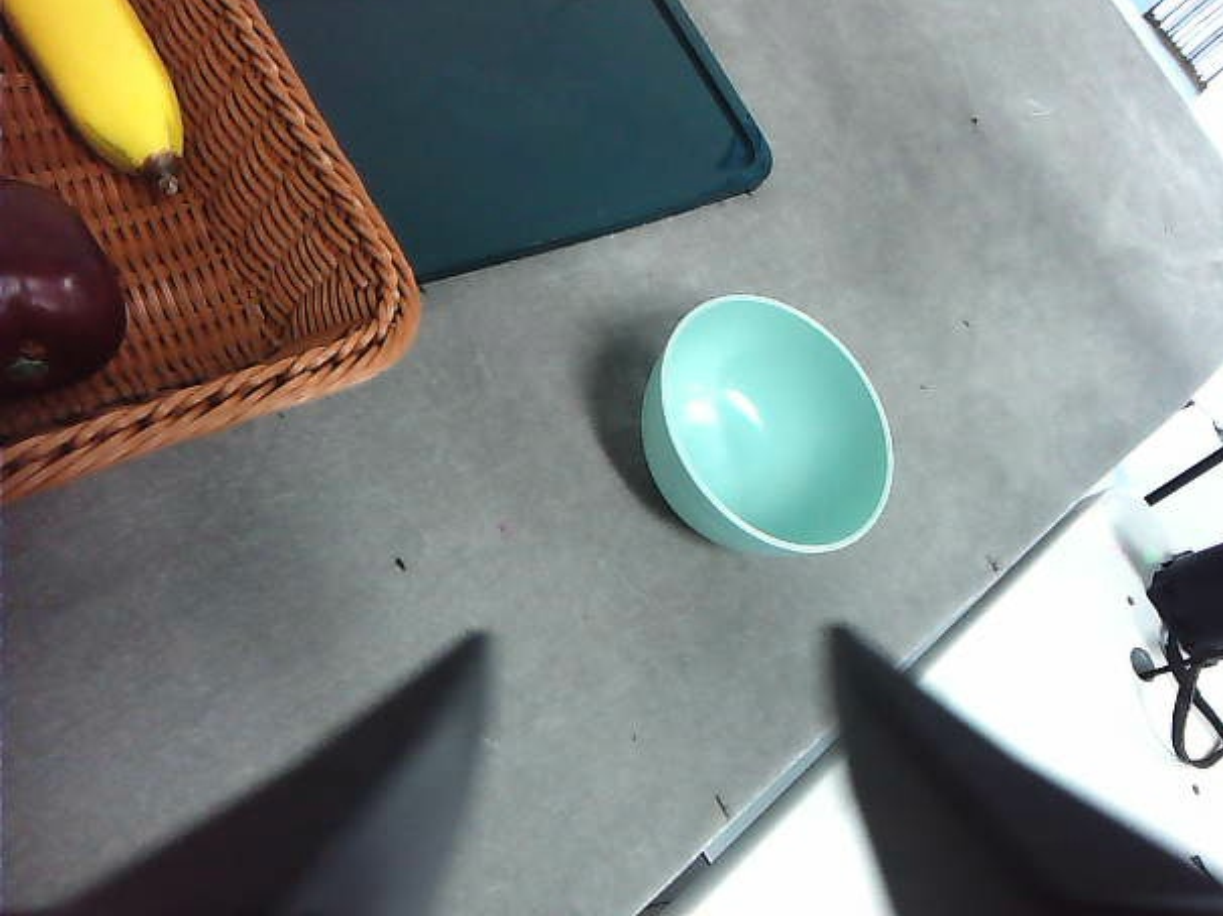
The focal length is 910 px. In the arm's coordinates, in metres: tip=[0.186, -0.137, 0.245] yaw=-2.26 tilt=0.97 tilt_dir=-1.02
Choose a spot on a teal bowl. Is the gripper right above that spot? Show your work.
Teal bowl: pixel (763, 422)
Going straight down, the gripper lands at: (368, 852)
Offset right in the picture ≈ 0.157 m
Offset up in the picture ≈ 0.199 m
Picture right, in the arm's axes = (cos(yaw), sin(yaw)) = (cos(-2.26), sin(-2.26)) = (-0.636, -0.772)
Picture up, in the arm's axes = (-sin(yaw), cos(yaw)) = (0.772, -0.636)
Move = offset right * picture right + offset up * picture up = 0.157 * (-0.636, -0.772) + 0.199 * (0.772, -0.636) = (0.054, -0.248) m
Goal = tip + move = (0.186, -0.137) + (0.054, -0.248) = (0.240, -0.385) m
Distance to move = sqrt(0.054^2 + (-0.248)^2) = 0.254 m
Lined up (within 0.02 m)? 0.254 >= 0.02, so no
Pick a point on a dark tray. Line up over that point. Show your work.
Dark tray: pixel (539, 103)
Going straight down, the gripper lands at: (368, 852)
Offset right in the picture ≈ 0.027 m
Offset up in the picture ≈ 0.348 m
Picture right, in the arm's axes = (cos(yaw), sin(yaw)) = (cos(-2.26), sin(-2.26)) = (-0.636, -0.772)
Picture up, in the arm's axes = (-sin(yaw), cos(yaw)) = (0.772, -0.636)
Move = offset right * picture right + offset up * picture up = 0.027 * (-0.636, -0.772) + 0.348 * (0.772, -0.636) = (0.251, -0.242) m
Goal = tip + move = (0.186, -0.137) + (0.251, -0.242) = (0.437, -0.379) m
Distance to move = sqrt(0.251^2 + (-0.242)^2) = 0.349 m
Lined up before moving (within 0.02 m)? 0.349 >= 0.02, so no
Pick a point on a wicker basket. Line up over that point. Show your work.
Wicker basket: pixel (271, 291)
Going straight down, the gripper lands at: (368, 852)
Offset right in the picture ≈ -0.070 m
Offset up in the picture ≈ 0.184 m
Picture right, in the arm's axes = (cos(yaw), sin(yaw)) = (cos(-2.26), sin(-2.26)) = (-0.636, -0.772)
Picture up, in the arm's axes = (-sin(yaw), cos(yaw)) = (0.772, -0.636)
Move = offset right * picture right + offset up * picture up = -0.070 * (-0.636, -0.772) + 0.184 * (0.772, -0.636) = (0.187, -0.063) m
Goal = tip + move = (0.186, -0.137) + (0.187, -0.063) = (0.373, -0.200) m
Distance to move = sqrt(0.187^2 + (-0.063)^2) = 0.197 m
Lined up before moving (within 0.02 m)? 0.197 >= 0.02, so no
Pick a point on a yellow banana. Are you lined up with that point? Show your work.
Yellow banana: pixel (69, 13)
Going straight down, the gripper lands at: (368, 852)
Offset right in the picture ≈ -0.152 m
Offset up in the picture ≈ 0.246 m
Picture right, in the arm's axes = (cos(yaw), sin(yaw)) = (cos(-2.26), sin(-2.26)) = (-0.636, -0.772)
Picture up, in the arm's axes = (-sin(yaw), cos(yaw)) = (0.772, -0.636)
Move = offset right * picture right + offset up * picture up = -0.152 * (-0.636, -0.772) + 0.246 * (0.772, -0.636) = (0.287, -0.039) m
Goal = tip + move = (0.186, -0.137) + (0.287, -0.039) = (0.473, -0.176) m
Distance to move = sqrt(0.287^2 + (-0.039)^2) = 0.290 m
Lined up (within 0.02 m)? 0.290 >= 0.02, so no
